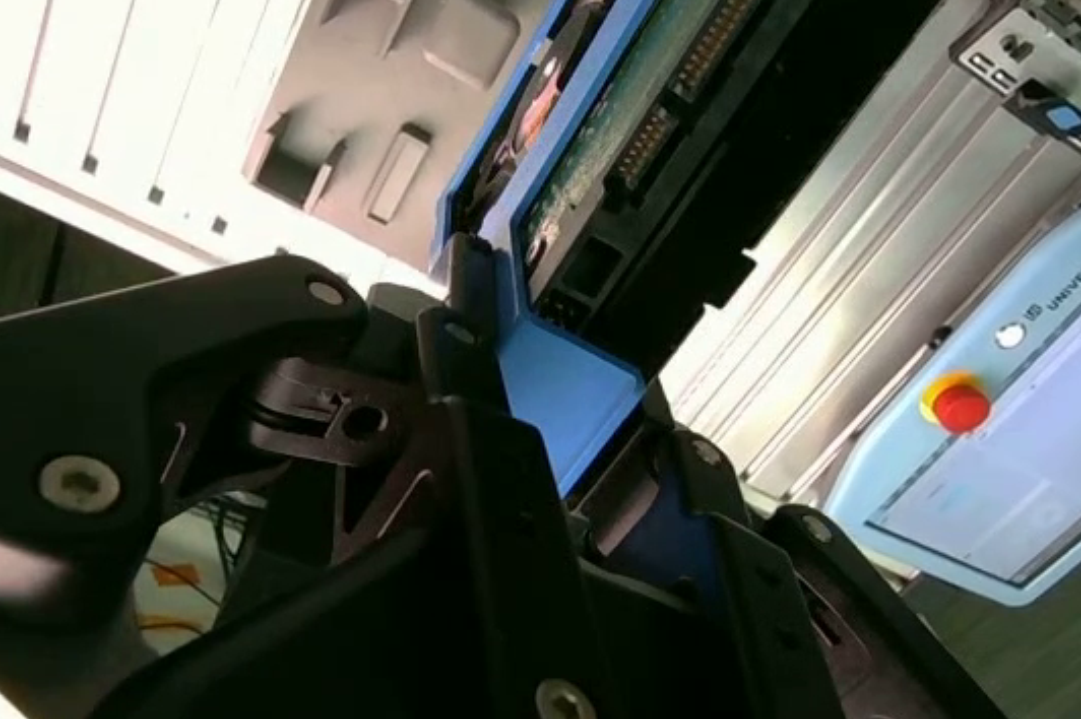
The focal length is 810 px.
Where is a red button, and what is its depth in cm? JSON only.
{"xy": [960, 407], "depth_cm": 47.6}
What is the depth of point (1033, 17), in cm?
30.0
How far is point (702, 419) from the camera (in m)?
0.56
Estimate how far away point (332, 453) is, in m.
0.11
